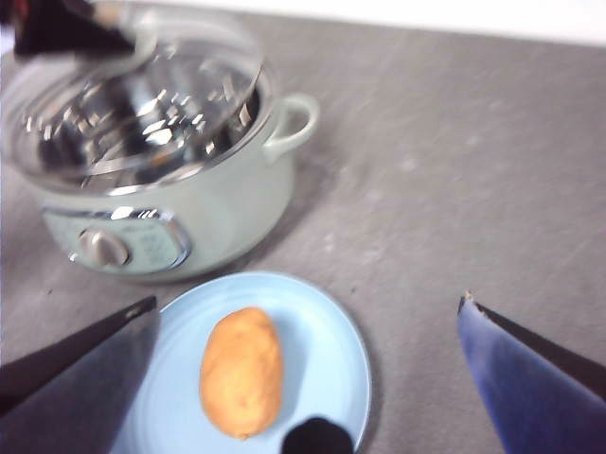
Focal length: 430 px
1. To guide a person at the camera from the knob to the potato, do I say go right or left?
right
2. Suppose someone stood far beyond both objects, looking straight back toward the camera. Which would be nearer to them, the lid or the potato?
the lid
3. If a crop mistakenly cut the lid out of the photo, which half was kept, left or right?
right
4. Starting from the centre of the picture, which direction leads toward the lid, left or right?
left
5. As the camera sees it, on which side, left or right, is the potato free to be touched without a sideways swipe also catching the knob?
right
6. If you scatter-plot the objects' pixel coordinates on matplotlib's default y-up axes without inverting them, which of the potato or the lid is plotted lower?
the lid
